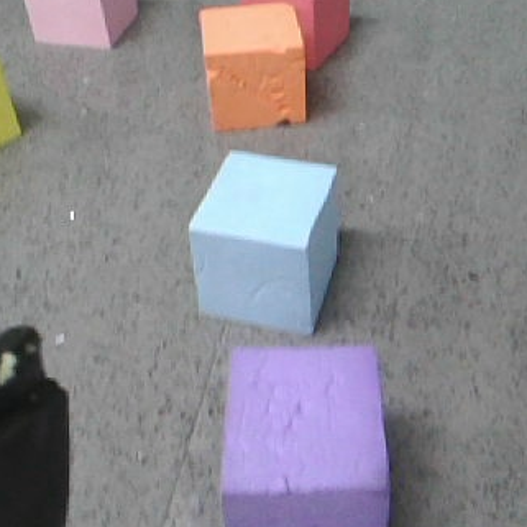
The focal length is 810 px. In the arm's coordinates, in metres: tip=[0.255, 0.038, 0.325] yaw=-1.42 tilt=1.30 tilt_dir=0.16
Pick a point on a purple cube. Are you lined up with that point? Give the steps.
Purple cube: at (304, 453)
Where the gripper would land if lowered straight down: below the image
Offset right in the image ≈ -0.014 m
Offset up in the image ≈ 0.095 m
Image right, in the arm's axes = (cos(yaw), sin(yaw)) = (cos(-1.42), sin(-1.42)) = (0.150, -0.989)
Image up, in the arm's axes = (-sin(yaw), cos(yaw)) = (0.989, 0.150)
Move = offset right * image right + offset up * image up = -0.014 * (0.150, -0.989) + 0.095 * (0.989, 0.150) = (0.092, 0.028) m
New position = tip + move = (0.255, 0.038) + (0.092, 0.028) = (0.347, 0.066) m
Distance to move = sqrt(0.092^2 + 0.028^2) = 0.096 m
Lined up (within 0.02 m)? 0.096 >= 0.02, so no
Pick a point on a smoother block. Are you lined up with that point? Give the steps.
Smoother block: at (265, 225)
Where the gripper would land if lowered straight down: below the image
Offset right in the image ≈ -0.031 m
Offset up in the image ≈ 0.212 m
Image right, in the arm's axes = (cos(yaw), sin(yaw)) = (cos(-1.42), sin(-1.42)) = (0.150, -0.989)
Image up, in the arm's axes = (-sin(yaw), cos(yaw)) = (0.989, 0.150)
Move = offset right * image right + offset up * image up = -0.031 * (0.150, -0.989) + 0.212 * (0.989, 0.150) = (0.205, 0.062) m
New position = tip + move = (0.255, 0.038) + (0.205, 0.062) = (0.460, 0.100) m
Distance to move = sqrt(0.205^2 + 0.062^2) = 0.214 m
Lined up (within 0.02 m)? 0.214 >= 0.02, so no
